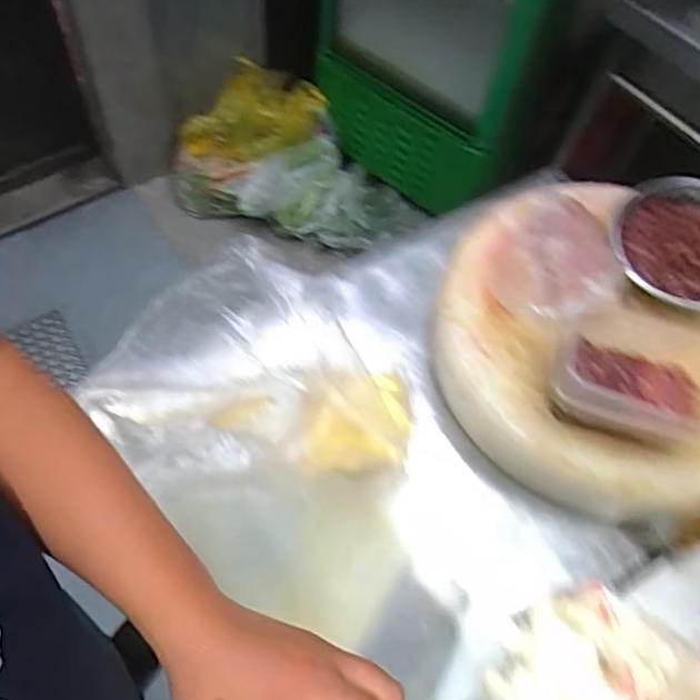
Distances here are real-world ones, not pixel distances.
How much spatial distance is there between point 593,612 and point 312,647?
350mm

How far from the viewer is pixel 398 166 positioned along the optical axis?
5.858 feet

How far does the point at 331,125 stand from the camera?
1771 millimetres

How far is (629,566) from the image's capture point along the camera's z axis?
0.692m

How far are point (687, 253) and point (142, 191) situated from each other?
149.3cm

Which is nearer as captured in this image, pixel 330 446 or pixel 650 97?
pixel 330 446

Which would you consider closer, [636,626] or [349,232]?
[636,626]

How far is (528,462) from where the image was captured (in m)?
0.696

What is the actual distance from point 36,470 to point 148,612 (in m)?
0.107

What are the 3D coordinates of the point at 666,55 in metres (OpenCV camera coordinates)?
(0.532, -0.503, 1.116)

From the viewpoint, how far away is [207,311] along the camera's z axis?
0.619 meters

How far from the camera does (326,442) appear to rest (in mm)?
639

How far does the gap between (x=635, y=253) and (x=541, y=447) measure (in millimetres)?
273

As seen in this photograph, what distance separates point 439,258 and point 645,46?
61.9cm

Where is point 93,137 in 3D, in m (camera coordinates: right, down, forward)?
(-0.724, -0.601, 1.680)

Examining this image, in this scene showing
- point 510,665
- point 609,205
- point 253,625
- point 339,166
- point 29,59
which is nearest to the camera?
point 253,625

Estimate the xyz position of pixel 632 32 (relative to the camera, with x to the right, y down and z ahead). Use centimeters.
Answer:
(47.8, -54.3, 111.5)

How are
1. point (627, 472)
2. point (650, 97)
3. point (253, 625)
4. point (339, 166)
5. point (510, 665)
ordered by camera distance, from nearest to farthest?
point (253, 625)
point (510, 665)
point (627, 472)
point (650, 97)
point (339, 166)

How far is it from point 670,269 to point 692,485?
0.845 ft

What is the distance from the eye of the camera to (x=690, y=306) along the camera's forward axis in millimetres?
733

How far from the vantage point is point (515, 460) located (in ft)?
2.324

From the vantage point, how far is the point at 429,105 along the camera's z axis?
151.1cm

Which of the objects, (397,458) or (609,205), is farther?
(609,205)
